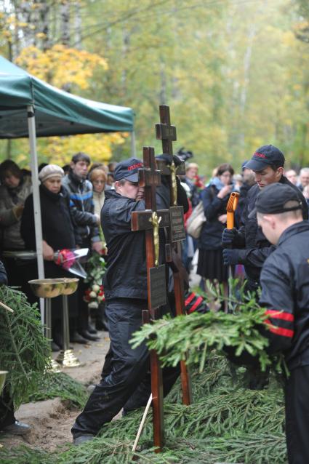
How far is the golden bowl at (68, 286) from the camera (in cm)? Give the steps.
Edges: (57, 280), (78, 280)
Actual size ≈ 22.9 cm
Size in pixels = 78 - 57 = 21 px
Focal length ≈ 700 px
Depth = focal length · actual size / size in pixels = 700 · 22.9 / 21 = 763.3 cm
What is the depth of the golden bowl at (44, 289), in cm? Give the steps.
Edges: (28, 284), (63, 283)
Actual size ≈ 35.8 cm
Size in pixels = √((63 - 28)² + (284 - 283)²) = 35 px
Depth = focal length · actual size / size in pixels = 700 · 35.8 / 35 = 716.0 cm
